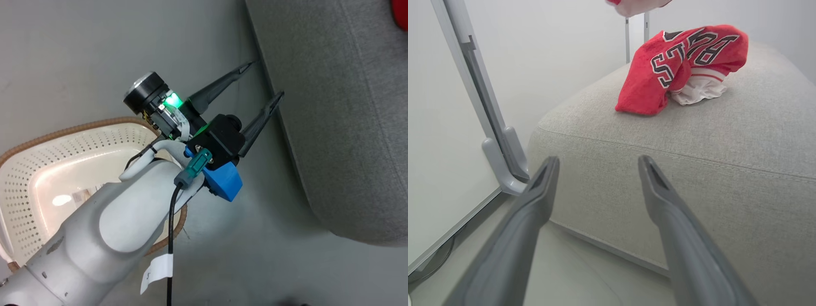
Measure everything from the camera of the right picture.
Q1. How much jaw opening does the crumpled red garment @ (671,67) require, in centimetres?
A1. 10.8

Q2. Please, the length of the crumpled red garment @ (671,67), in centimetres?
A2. 18.7

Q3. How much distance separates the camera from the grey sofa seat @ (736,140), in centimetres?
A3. 26.3

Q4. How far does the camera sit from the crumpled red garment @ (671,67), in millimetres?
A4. 295

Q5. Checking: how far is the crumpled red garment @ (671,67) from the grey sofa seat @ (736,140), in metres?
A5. 0.131

